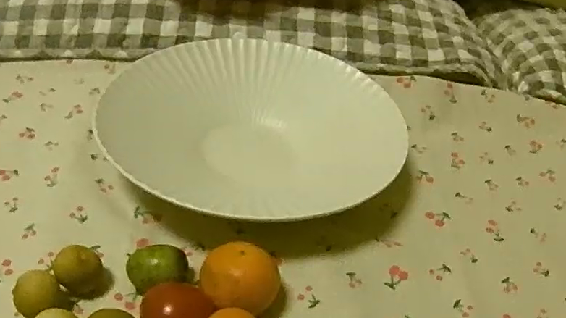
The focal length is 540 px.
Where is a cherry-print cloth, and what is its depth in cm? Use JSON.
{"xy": [513, 262], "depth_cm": 31.3}
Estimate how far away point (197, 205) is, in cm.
29.3
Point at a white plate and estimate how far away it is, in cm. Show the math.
Position in the image: (236, 128)
Opposite edges: (98, 104), (406, 155)
Apparent size = √((406 - 98)² + (155 - 104)²) = 312 px
Physical size ≈ 20.8 cm
Depth = focal length × physical size / apparent size = 540 × 20.8 / 312 = 36.0 cm
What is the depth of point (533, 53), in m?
0.464
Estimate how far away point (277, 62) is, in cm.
41.5
